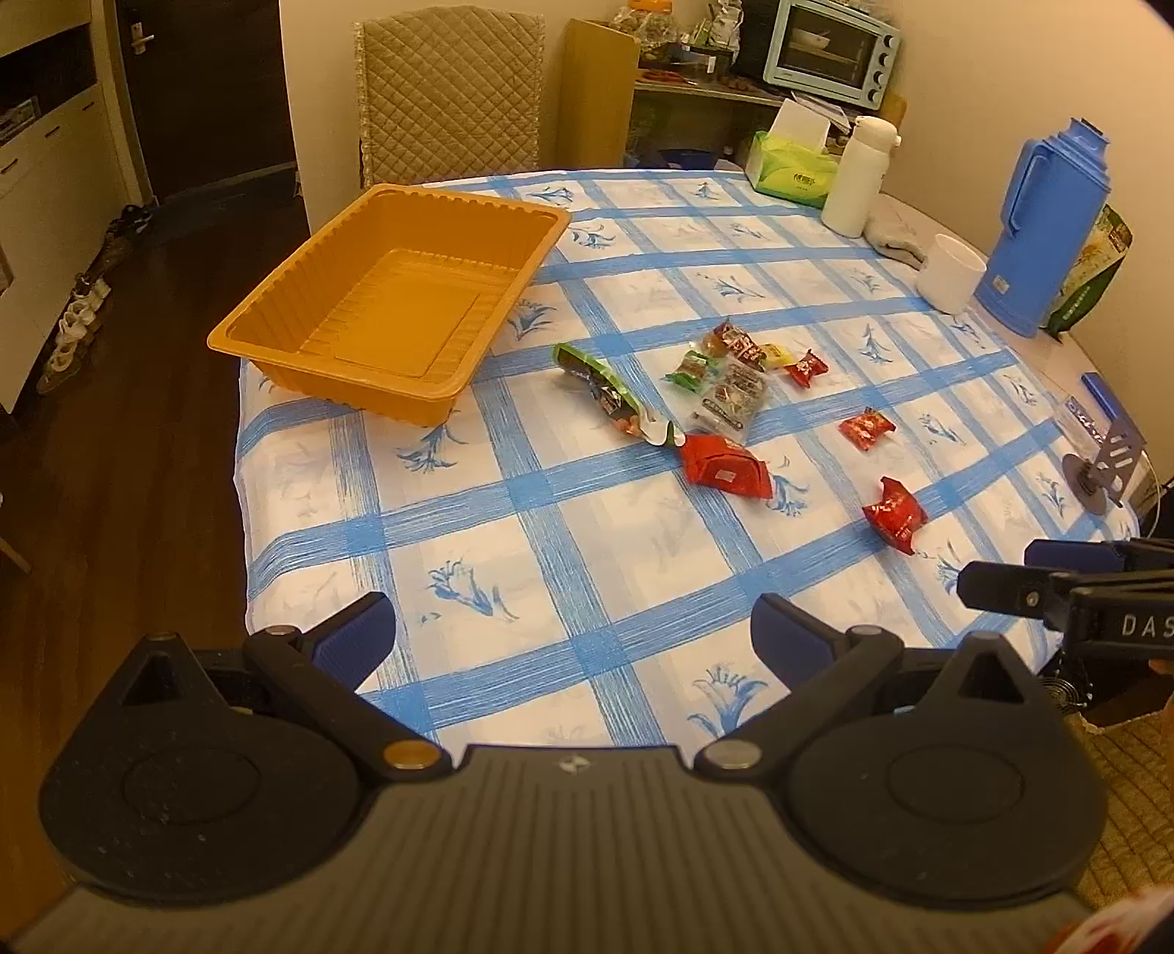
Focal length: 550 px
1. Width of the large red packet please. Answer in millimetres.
Approximately 34 millimetres.
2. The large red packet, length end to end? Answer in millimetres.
About 69 millimetres.
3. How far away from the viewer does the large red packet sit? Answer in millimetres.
Its depth is about 365 millimetres.
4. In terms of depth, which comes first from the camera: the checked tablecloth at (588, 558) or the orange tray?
The checked tablecloth is closer to the camera.
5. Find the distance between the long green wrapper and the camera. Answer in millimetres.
Around 390 millimetres.
